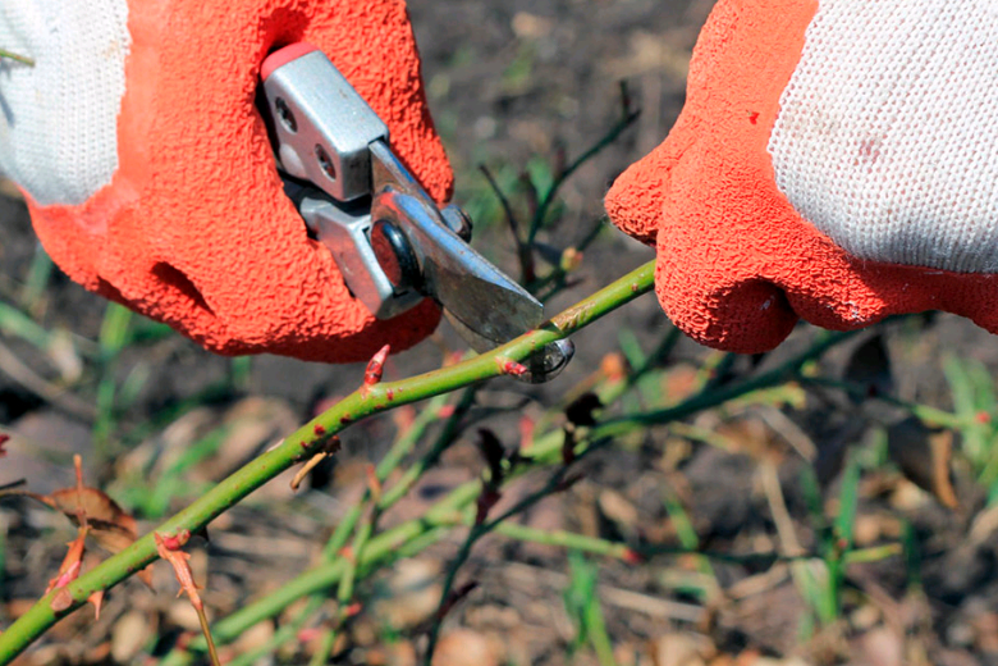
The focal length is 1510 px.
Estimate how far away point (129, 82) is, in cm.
38.6
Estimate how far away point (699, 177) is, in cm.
36.0
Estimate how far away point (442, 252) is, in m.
0.373
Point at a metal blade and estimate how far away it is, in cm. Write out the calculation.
Position in the image: (459, 274)
Endpoints: (380, 194), (520, 333)
Apparent size = √((520 - 380)² + (333 - 194)²) = 197 px
Physical size ≈ 4.9 cm
Depth = focal length × physical size / apparent size = 1510 × 4.9 / 197 = 37.6 cm
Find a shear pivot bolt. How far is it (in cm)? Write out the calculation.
Position in the image: (394, 255)
Endpoints: (378, 220), (410, 286)
Apparent size = √((410 - 378)² + (286 - 220)²) = 73 px
Physical size ≈ 1.9 cm
Depth = focal length × physical size / apparent size = 1510 × 1.9 / 73 = 39.3 cm
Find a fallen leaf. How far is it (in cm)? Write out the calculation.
Position in the image: (924, 457)
Endpoints: (900, 422), (957, 505)
Apparent size = √((957 - 900)² + (505 - 422)²) = 101 px
Physical size ≈ 3.4 cm
Depth = focal length × physical size / apparent size = 1510 × 3.4 / 101 = 50.8 cm
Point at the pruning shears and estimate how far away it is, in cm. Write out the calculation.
Position in the image: (385, 211)
Endpoints: (262, 65), (536, 381)
Apparent size = √((536 - 262)² + (381 - 65)²) = 418 px
Physical size ≈ 10.8 cm
Depth = focal length × physical size / apparent size = 1510 × 10.8 / 418 = 39.0 cm
